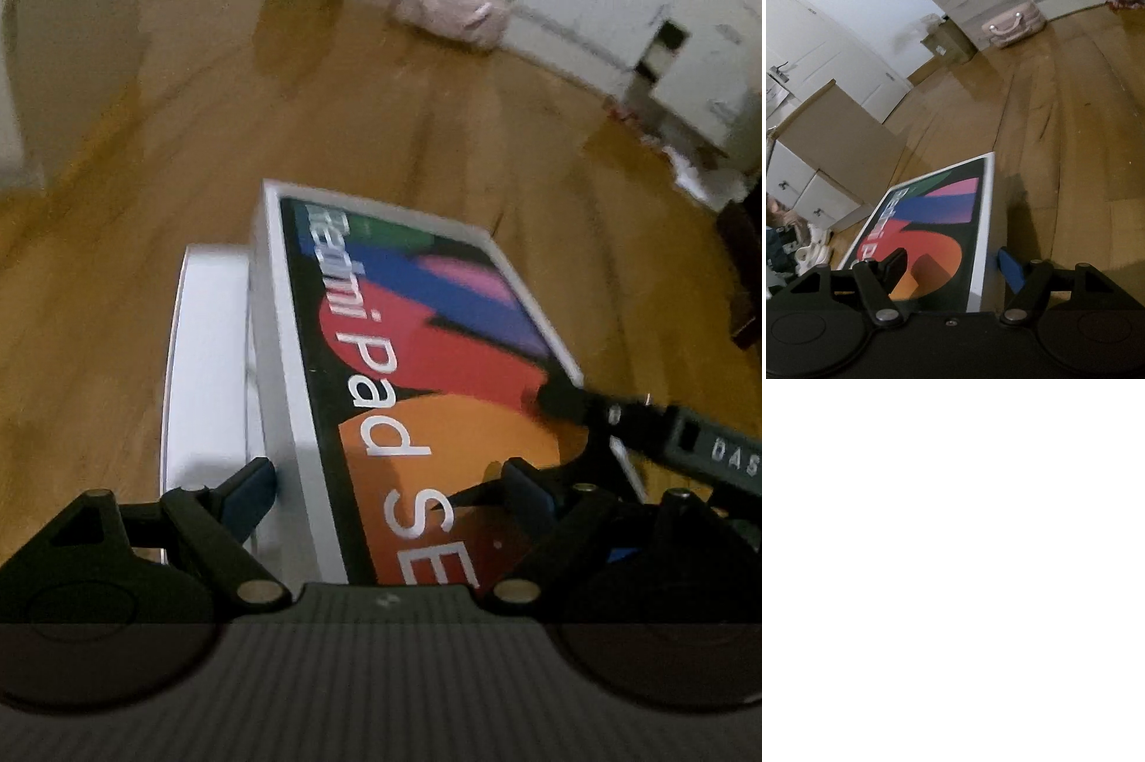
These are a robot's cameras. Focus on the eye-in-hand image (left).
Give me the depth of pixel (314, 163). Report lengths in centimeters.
about 40 centimeters
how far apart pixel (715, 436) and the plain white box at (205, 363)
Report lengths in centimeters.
about 25 centimeters
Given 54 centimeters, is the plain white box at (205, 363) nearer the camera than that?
yep
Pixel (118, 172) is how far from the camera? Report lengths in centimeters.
about 33 centimeters
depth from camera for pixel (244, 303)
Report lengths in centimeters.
about 27 centimeters
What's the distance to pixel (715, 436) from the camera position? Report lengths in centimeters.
about 12 centimeters
